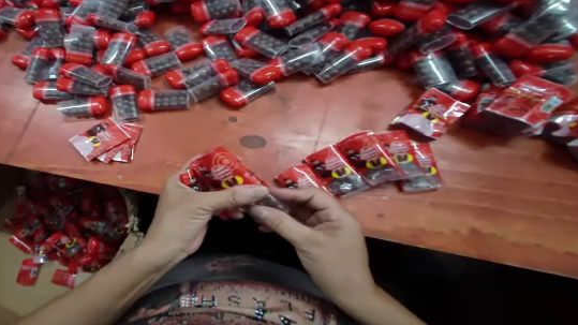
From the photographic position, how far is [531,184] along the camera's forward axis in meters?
0.475

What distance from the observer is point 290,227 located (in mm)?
292

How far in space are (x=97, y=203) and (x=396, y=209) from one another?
576 mm

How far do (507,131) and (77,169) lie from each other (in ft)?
1.727

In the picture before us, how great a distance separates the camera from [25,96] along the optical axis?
41.2cm

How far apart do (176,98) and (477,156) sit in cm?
37.0

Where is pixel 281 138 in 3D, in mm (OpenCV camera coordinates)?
(-13, -40, 442)

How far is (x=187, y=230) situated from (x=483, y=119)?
0.387 m

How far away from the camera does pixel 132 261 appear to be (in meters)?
0.261

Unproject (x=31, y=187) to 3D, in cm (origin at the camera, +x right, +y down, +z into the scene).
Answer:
(-63.7, 8.3, 70.1)

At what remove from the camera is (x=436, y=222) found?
1.441ft

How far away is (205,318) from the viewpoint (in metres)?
0.248

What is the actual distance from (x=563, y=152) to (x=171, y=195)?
1.476ft

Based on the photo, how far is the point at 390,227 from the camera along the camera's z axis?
1.404 feet

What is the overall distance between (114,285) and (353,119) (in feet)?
1.210

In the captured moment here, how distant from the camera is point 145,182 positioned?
1.302 ft

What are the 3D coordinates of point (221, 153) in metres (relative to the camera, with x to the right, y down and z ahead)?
(-0.058, -0.010, 0.283)

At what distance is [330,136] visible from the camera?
1.486ft
